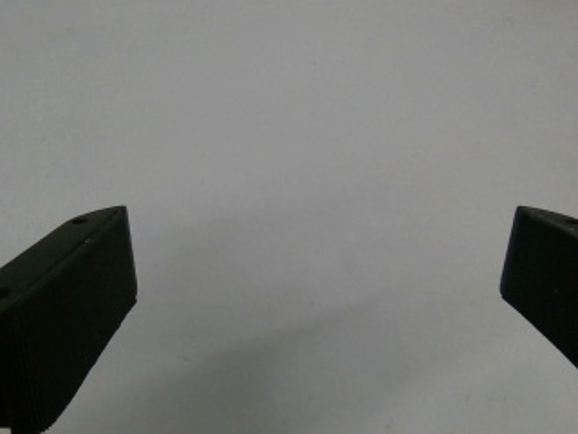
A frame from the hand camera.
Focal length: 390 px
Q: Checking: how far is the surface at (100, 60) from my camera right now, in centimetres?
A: It's 20.2 centimetres away.
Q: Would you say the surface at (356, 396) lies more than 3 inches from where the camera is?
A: yes
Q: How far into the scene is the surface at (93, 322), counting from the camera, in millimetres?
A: About 77 millimetres from the camera.
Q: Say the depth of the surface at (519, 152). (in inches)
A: Close to 8.6 inches.
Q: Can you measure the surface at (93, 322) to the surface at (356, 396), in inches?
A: It comes to 4.1 inches.
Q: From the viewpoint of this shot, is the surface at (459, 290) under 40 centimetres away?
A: yes
